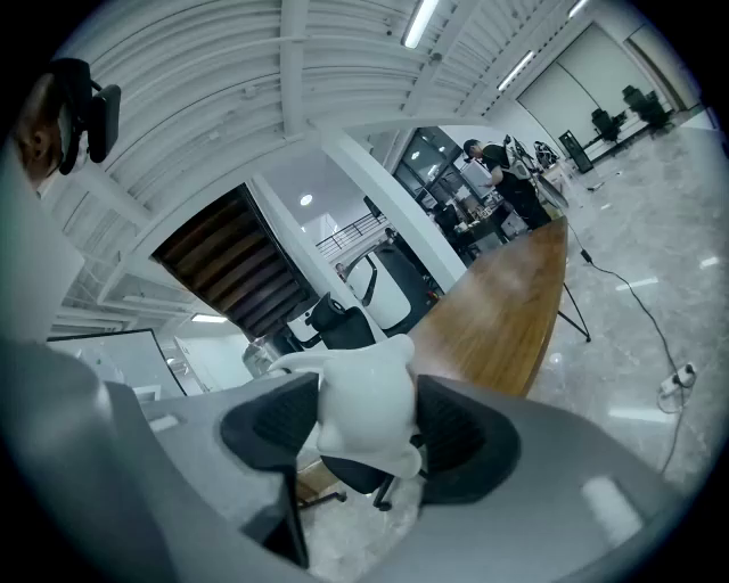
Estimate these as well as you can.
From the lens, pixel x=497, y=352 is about 0.32 m away.
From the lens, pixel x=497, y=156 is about 1.10 m away.
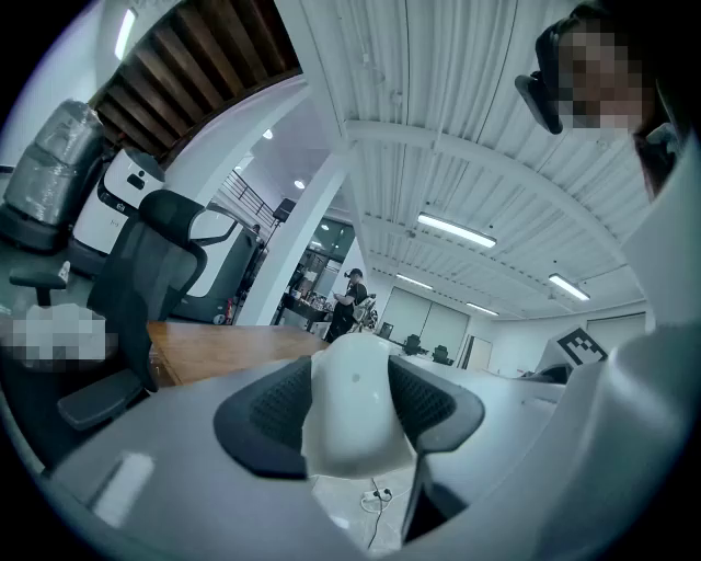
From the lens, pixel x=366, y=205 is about 3.01 m away.
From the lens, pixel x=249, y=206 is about 5.93 m away.
